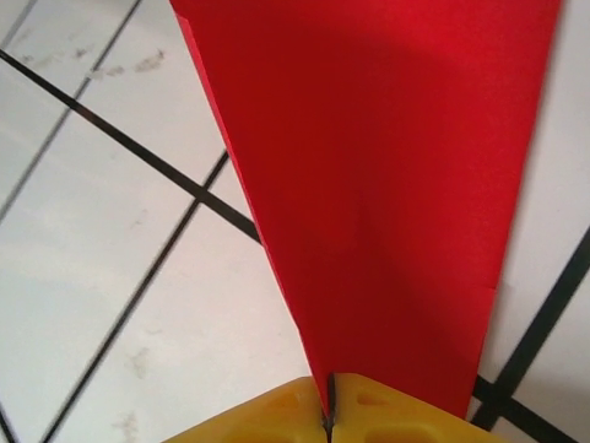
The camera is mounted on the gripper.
If you stretched a string from the point at 400,389 straight to the point at 499,199, how long would it be? [centimetres]
Answer: A straight line from the point at 400,389 to the point at 499,199 would be 4.5 cm long.
Work out how far the point at 172,236 is from the camera's viewpoint. [centimetres]
Answer: The range from the camera to the point at 172,236 is 15.2 cm.
Is the point at 220,250 further back in the scene than the point at 570,279? Return a boolean.
Answer: true
what depth is the point at 499,199 at
[centimetres]
Answer: In camera coordinates, the point at 499,199 has a depth of 10.1 cm.
How far is the point at 400,389 from where the picture was taken? [centimetres]
Answer: The z-distance from the camera to the point at 400,389 is 9.8 cm.
